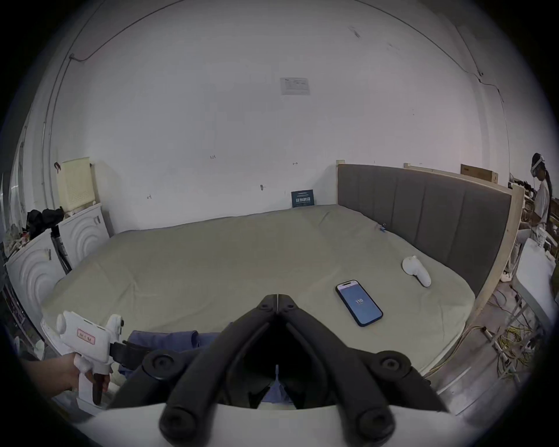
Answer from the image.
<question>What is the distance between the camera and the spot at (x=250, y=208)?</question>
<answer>128.0 cm.</answer>
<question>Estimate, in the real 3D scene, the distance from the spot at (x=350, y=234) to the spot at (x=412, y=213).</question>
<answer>28.8 cm.</answer>
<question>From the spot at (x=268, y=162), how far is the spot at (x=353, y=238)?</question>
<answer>84.0 cm.</answer>
